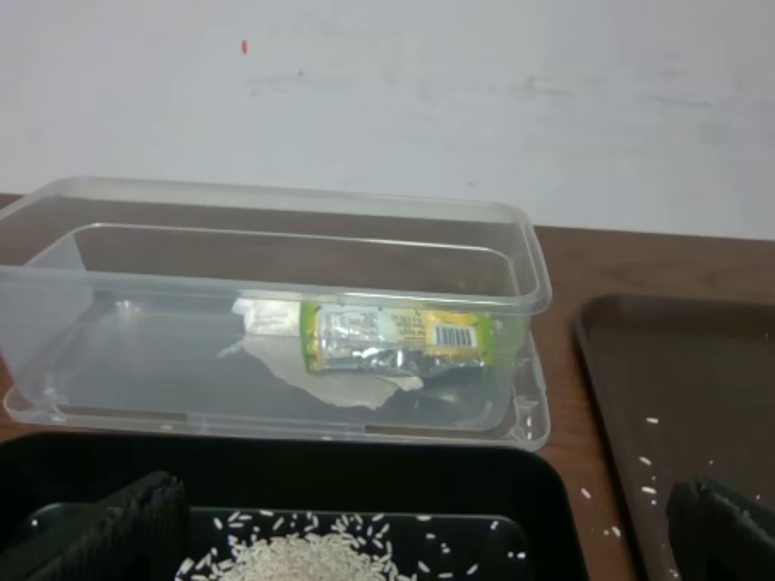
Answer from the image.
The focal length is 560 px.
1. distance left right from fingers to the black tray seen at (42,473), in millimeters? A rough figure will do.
185 millimetres left or so.
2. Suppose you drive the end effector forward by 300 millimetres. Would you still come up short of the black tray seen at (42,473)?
No.
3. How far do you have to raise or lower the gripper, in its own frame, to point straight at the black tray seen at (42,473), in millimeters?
Move 115 millimetres down.
